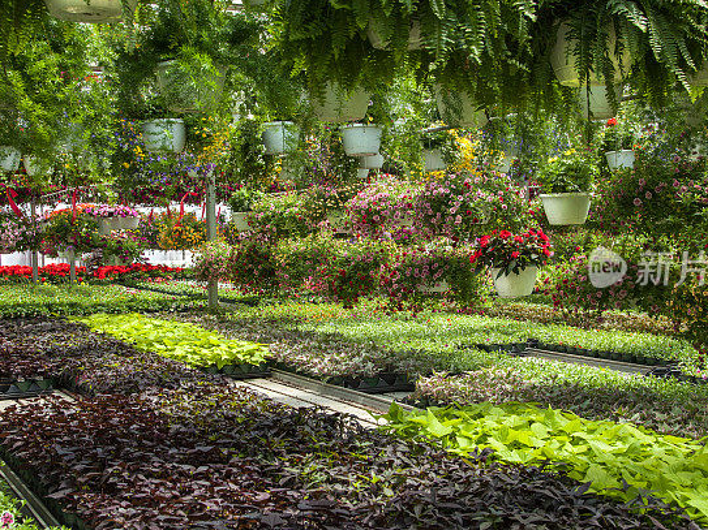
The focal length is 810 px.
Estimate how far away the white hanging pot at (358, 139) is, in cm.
592.6
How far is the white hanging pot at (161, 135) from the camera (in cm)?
601.2
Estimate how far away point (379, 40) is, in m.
2.400
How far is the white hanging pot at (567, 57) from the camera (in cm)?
278.9
